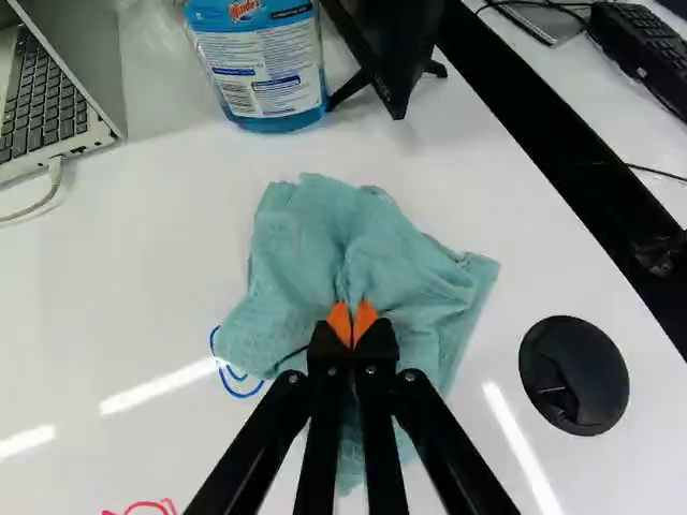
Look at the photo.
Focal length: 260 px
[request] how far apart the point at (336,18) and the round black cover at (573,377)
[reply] 39.8 cm
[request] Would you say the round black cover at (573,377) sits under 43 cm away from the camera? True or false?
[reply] true
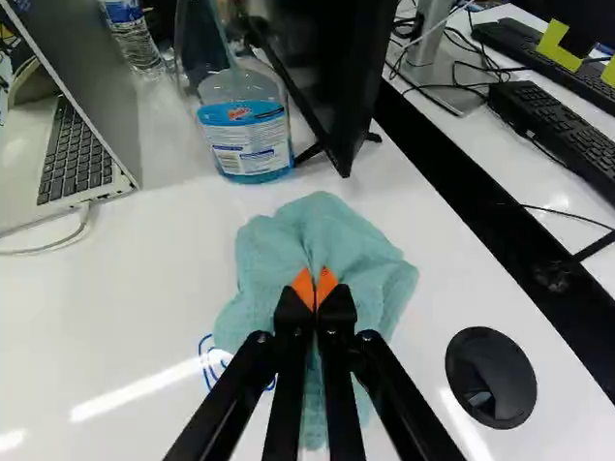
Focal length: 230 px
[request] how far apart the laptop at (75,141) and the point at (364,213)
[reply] 46.6 cm
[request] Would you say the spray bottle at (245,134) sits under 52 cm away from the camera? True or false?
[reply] true
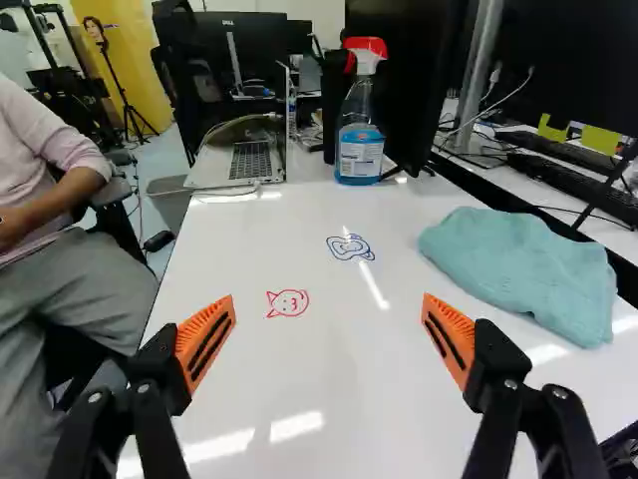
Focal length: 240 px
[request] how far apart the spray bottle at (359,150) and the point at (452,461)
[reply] 49.9 cm
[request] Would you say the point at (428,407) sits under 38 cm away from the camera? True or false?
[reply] true
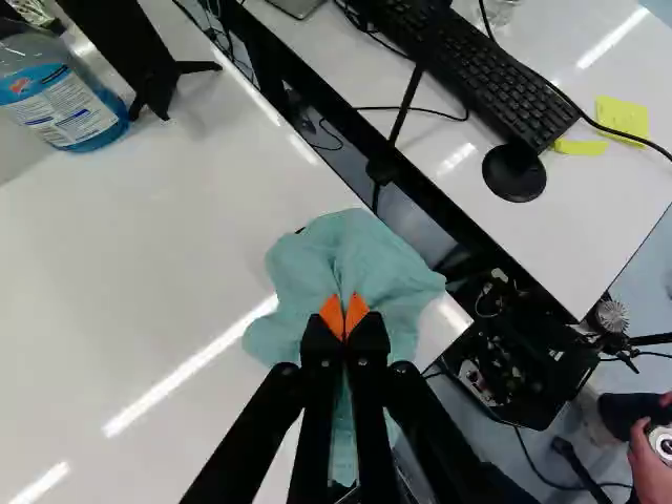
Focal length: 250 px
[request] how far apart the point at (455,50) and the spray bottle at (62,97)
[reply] 51.2 cm
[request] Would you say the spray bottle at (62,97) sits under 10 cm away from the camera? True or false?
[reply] false
